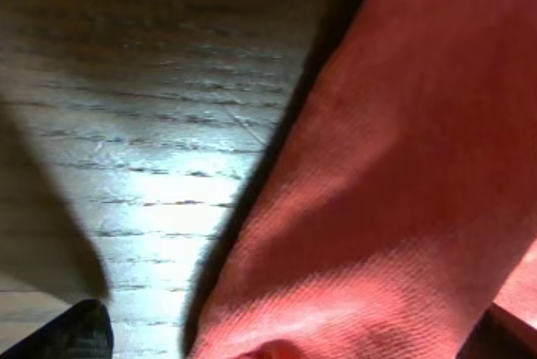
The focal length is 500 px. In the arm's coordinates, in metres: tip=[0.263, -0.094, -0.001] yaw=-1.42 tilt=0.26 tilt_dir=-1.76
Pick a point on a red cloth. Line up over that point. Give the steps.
Red cloth: at (534, 118)
Spot straight below the gripper: (280, 324)
Error right in the image ≈ 0.040 m
Error up in the image ≈ 0.042 m
Image right, in the arm's axes = (cos(yaw), sin(yaw)) = (cos(-1.42), sin(-1.42)) = (0.150, -0.989)
Image up, in the arm's axes = (-sin(yaw), cos(yaw)) = (0.989, 0.150)
Move = error right × image right + error up × image up = 0.040 × (0.150, -0.989) + 0.042 × (0.989, 0.150) = (0.048, -0.033) m
New position = tip + move = (0.263, -0.094) + (0.048, -0.033) = (0.311, -0.127) m
Distance to move = √(0.048² + (-0.033)²) = 0.058 m
Already lined up (within 0.02 m)? 0.058 ≥ 0.02, so no
